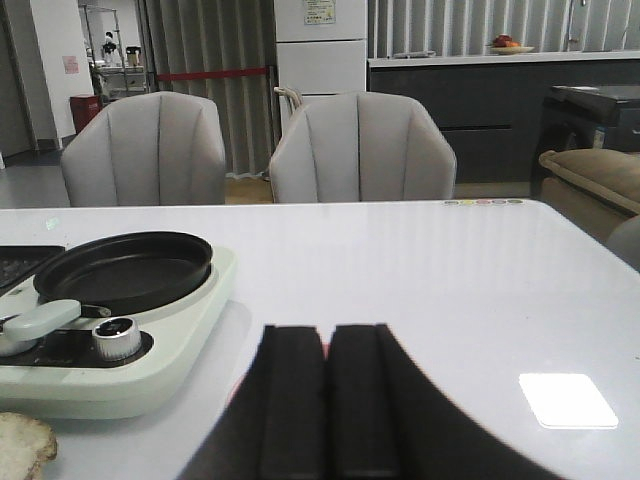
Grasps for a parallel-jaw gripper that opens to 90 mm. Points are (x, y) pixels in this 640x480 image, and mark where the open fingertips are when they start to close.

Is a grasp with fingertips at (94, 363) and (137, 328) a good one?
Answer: Yes

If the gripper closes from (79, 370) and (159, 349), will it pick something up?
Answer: No

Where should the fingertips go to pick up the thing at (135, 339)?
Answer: [[79, 354], [154, 336]]

